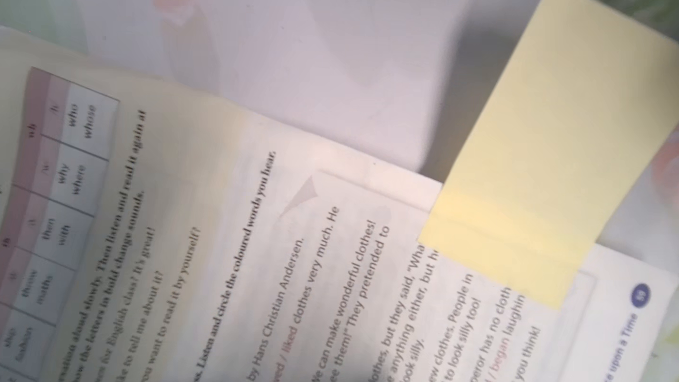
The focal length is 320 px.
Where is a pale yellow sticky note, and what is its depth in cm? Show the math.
Position in the image: (599, 85)
Endpoints: (484, 108), (631, 186)
Apparent size = √((631 - 484)² + (186 - 108)²) = 166 px
Actual size ≈ 5.5 cm
Distance from the camera = focal length × actual size / apparent size = 320 × 5.5 / 166 = 10.6 cm
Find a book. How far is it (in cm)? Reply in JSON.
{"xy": [159, 267], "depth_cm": 11.5}
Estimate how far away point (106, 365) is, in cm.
11.6
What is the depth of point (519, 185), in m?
0.106
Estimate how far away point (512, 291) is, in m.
0.112
